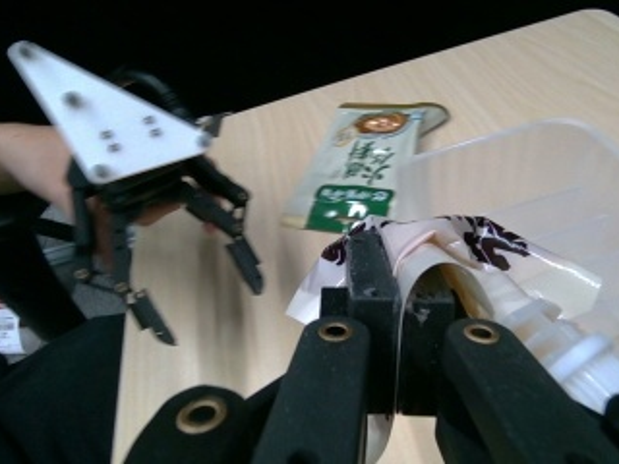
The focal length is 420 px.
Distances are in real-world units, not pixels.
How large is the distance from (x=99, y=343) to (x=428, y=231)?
1.285 ft

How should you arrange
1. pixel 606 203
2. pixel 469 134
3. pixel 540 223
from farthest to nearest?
pixel 469 134 → pixel 540 223 → pixel 606 203

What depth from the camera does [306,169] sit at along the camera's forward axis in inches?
16.91

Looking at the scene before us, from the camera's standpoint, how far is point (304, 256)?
0.359m

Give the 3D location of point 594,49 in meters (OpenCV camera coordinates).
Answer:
(0.329, -0.211, 0.457)

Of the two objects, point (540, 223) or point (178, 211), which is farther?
point (178, 211)

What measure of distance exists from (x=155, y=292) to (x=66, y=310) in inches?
9.86

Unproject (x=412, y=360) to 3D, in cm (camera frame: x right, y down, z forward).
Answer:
(1.9, 2.3, 7.5)

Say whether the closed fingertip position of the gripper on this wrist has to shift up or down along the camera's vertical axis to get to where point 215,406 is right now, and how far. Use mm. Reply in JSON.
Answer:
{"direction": "down", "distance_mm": 17}

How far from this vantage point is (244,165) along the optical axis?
1.503ft

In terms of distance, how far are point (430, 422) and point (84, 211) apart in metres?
0.244

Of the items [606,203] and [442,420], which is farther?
[606,203]

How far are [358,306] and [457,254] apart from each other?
0.132 feet

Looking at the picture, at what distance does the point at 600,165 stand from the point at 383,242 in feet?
0.730

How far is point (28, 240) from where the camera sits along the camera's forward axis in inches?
18.21

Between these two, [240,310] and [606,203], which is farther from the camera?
[240,310]

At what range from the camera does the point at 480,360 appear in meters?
0.061

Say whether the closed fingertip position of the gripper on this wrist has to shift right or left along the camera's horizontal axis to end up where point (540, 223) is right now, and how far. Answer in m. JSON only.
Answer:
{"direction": "right", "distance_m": 0.137}

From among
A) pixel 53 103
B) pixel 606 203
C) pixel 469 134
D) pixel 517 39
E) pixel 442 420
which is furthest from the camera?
pixel 517 39

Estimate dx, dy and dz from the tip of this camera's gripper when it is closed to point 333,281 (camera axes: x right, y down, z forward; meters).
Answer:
(-0.010, 0.008, 0.015)

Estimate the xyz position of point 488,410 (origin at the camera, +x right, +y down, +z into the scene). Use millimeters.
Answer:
(23, 23, 52)

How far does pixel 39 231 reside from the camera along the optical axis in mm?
1333

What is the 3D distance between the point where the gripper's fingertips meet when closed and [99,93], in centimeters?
17.9

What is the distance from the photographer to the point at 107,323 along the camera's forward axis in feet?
1.421

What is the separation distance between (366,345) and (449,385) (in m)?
0.016

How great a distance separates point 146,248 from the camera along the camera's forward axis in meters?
0.408

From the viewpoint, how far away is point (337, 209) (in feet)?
1.233
